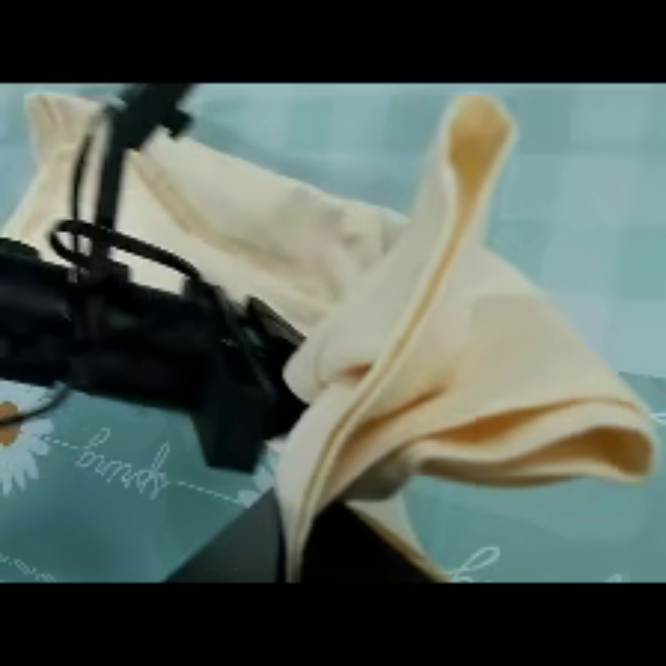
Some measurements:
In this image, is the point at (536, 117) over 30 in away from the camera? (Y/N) N
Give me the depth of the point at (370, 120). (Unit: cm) 45.4 cm or so.
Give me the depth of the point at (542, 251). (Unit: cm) About 39.2 cm from the camera.
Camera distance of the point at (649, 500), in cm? About 36.0 cm.
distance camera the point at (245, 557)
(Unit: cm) I'd say 14.1 cm.
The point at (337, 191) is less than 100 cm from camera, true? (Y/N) Y
